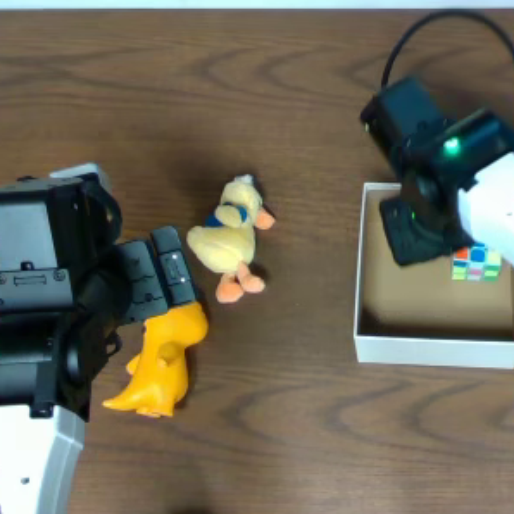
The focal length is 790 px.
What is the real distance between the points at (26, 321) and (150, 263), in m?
0.170
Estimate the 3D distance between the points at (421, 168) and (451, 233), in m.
0.132
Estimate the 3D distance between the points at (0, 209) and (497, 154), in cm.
33.8
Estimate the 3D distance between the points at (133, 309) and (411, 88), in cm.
29.2
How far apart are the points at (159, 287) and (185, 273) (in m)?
0.028
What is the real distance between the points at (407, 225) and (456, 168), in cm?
19.1
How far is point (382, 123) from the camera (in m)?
0.675
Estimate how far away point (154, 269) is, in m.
0.632
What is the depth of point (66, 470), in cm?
46.9
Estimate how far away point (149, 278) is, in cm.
63.4
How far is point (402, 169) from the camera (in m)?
0.696
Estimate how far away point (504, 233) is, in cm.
55.9
